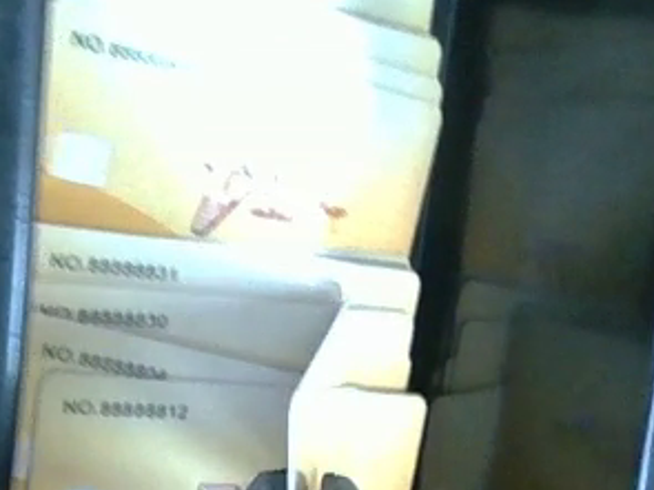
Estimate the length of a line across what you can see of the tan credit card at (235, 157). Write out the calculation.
Real size ~ 3.4 cm
Endpoints: (225, 242), (245, 75)
Size in the image = sqrt((245 - 225)**2 + (242 - 75)**2) = 168 px
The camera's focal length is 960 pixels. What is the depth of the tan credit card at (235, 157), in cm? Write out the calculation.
Depth = focal length * real size / size in the image = 960 * 3.4 / 168 = 19.4 cm
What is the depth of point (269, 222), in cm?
20.0
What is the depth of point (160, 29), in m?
0.18
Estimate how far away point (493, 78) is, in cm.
20.3
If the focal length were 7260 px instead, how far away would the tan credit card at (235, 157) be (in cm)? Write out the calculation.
Depth = focal length * real size / size in the image = 7260 * 3.4 / 168 = 146.9 cm
